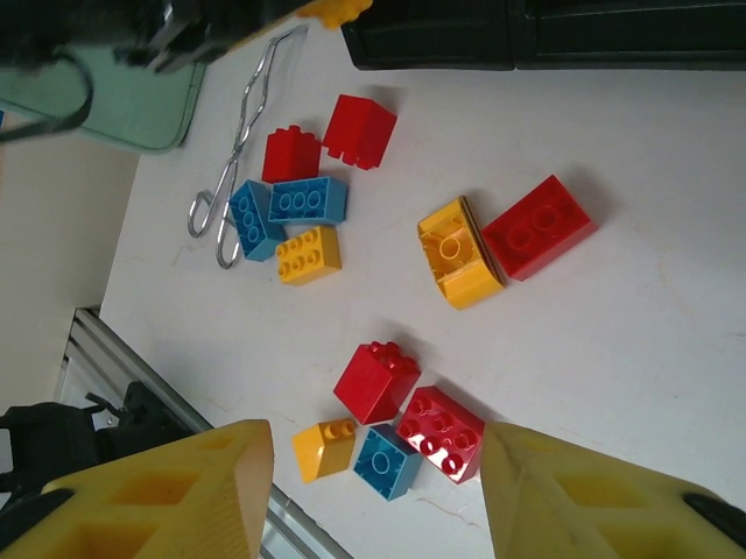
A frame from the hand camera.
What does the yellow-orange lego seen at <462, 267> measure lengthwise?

0.06 meters.

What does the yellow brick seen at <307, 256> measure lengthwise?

0.05 meters.

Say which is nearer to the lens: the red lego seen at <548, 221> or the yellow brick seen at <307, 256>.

The red lego.

